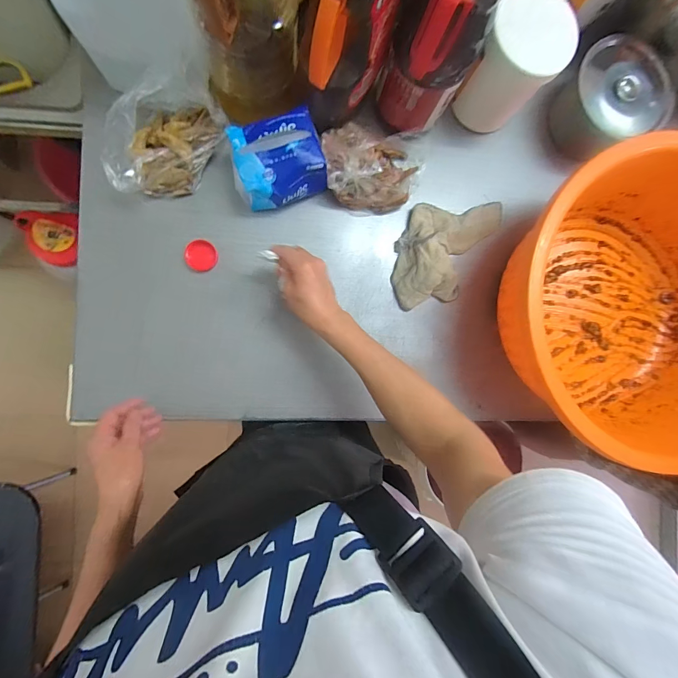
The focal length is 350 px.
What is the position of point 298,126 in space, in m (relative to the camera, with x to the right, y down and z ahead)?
(-0.051, -0.273, 0.454)

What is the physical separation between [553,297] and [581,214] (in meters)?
0.14

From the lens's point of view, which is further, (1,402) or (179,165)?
(1,402)

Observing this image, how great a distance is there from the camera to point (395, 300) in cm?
55.9

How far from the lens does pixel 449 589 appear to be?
16.2 cm

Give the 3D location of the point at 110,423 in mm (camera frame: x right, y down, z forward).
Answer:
(-275, 102, 431)

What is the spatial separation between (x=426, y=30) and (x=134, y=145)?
393mm

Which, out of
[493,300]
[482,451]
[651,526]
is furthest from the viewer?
[651,526]

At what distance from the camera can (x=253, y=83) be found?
1.559 feet

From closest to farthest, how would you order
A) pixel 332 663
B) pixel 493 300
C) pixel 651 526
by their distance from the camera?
pixel 332 663 → pixel 493 300 → pixel 651 526

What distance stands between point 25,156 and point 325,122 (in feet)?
3.73

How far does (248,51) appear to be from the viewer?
0.41 metres

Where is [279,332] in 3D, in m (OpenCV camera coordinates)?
(-0.088, -0.010, 0.530)

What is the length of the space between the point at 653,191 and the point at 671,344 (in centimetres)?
26.3

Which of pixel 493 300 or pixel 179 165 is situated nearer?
pixel 179 165

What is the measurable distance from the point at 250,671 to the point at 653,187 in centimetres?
72.5

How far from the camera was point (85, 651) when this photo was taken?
0.18 m

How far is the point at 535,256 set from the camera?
1.369 ft

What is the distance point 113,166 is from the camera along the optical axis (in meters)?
0.47

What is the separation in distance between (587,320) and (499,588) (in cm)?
57.3

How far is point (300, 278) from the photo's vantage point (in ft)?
1.44

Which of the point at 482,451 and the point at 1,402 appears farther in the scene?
the point at 1,402

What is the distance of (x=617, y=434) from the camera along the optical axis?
525mm
